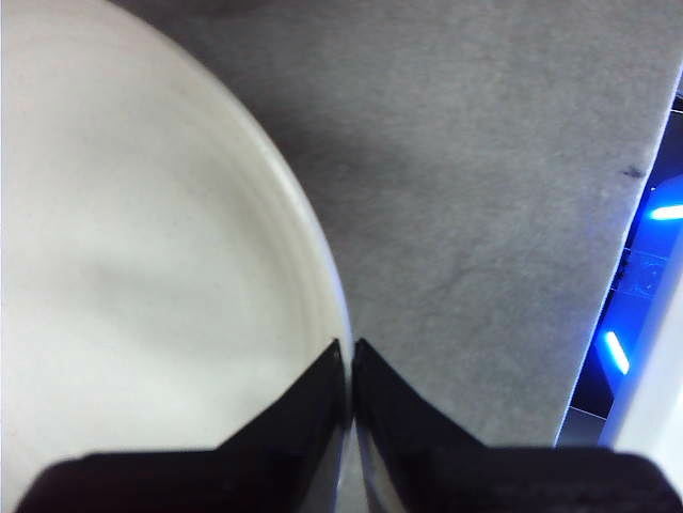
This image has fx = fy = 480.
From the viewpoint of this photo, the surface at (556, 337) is 25.5 cm away.
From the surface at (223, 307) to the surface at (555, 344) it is 18.1 cm.
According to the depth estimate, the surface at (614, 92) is 23.5 cm from the camera.
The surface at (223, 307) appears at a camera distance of 15.8 cm.
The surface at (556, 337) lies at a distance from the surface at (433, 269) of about 7.2 cm.
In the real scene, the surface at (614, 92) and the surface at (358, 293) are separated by 16.4 cm, point to point.
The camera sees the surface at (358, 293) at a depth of 27.8 cm.
